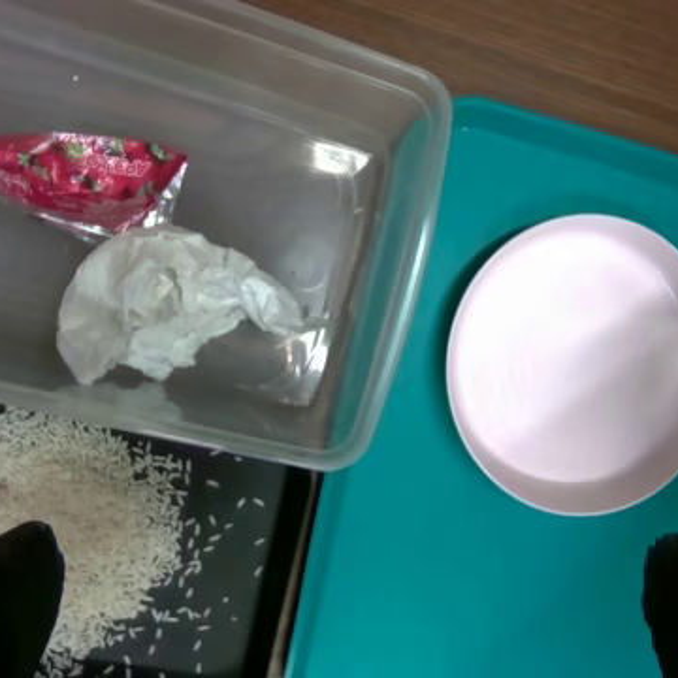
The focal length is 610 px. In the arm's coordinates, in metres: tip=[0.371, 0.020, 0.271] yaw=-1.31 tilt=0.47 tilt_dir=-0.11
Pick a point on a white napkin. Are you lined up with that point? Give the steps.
White napkin: pixel (162, 290)
Spot straight below the gripper: (271, 388)
Gap right in the picture ≈ -0.059 m
Gap up in the picture ≈ 0.056 m
Picture right, in the arm's axes = (cos(yaw), sin(yaw)) = (cos(-1.31), sin(-1.31)) = (0.258, -0.966)
Picture up, in the arm's axes = (-sin(yaw), cos(yaw)) = (0.966, 0.258)
Move = gap right × picture right + gap up × picture up = -0.059 × (0.258, -0.966) + 0.056 × (0.966, 0.258) = (0.039, 0.071) m
Target = tip + move = (0.371, 0.020) + (0.039, 0.071) = (0.410, 0.091) m
Length of the move = √(0.039² + 0.071²) = 0.081 m
Lined up (within 0.02 m)? 0.081 ≥ 0.02, so no
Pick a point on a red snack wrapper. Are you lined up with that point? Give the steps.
Red snack wrapper: pixel (96, 181)
Spot straight below the gripper: (271, 388)
Gap right in the picture ≈ -0.095 m
Gap up in the picture ≈ 0.114 m
Picture right, in the arm's axes = (cos(yaw), sin(yaw)) = (cos(-1.31), sin(-1.31)) = (0.258, -0.966)
Picture up, in the arm's axes = (-sin(yaw), cos(yaw)) = (0.966, 0.258)
Move = gap right × picture right + gap up × picture up = -0.095 × (0.258, -0.966) + 0.114 × (0.966, 0.258) = (0.086, 0.121) m
Target = tip + move = (0.371, 0.020) + (0.086, 0.121) = (0.457, 0.141) m
Length of the move = √(0.086² + 0.121²) = 0.148 m
Lined up (within 0.02 m)? 0.148 ≥ 0.02, so no
